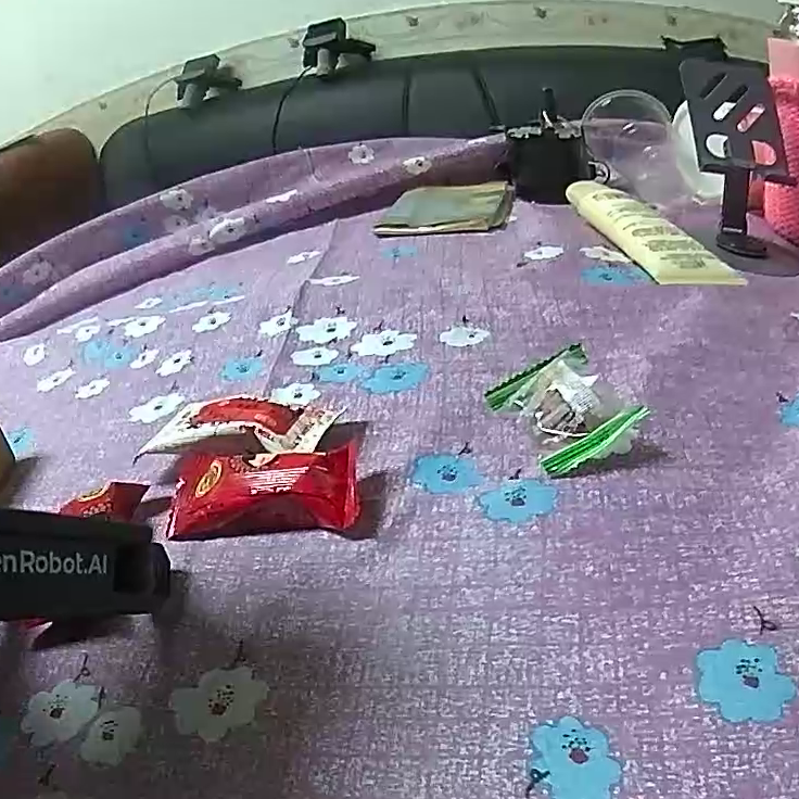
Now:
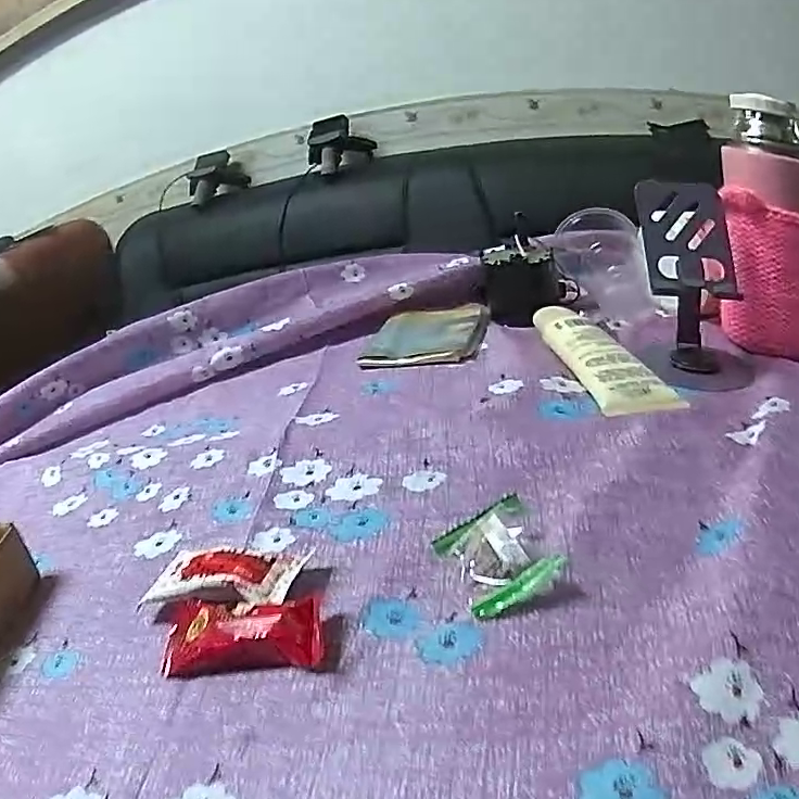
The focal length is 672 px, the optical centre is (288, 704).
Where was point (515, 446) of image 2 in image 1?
[564, 306]
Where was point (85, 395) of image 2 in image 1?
[71, 276]
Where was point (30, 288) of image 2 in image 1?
[12, 194]
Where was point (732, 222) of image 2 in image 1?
[782, 110]
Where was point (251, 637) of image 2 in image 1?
[273, 491]
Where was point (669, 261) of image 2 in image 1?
[717, 139]
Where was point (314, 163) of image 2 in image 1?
[309, 65]
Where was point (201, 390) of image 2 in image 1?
[200, 263]
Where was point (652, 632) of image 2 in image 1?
[750, 500]
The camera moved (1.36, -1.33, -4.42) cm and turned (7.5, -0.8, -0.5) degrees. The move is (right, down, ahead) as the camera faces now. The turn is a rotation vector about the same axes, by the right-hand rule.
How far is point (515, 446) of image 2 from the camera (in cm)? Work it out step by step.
In image 1: (564, 306)
Lens distortion: too large to triangulate
Depth ≈ 30.4 cm
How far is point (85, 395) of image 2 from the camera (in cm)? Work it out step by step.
In image 1: (71, 276)
Lens distortion: too large to triangulate
Depth ≈ 53.0 cm
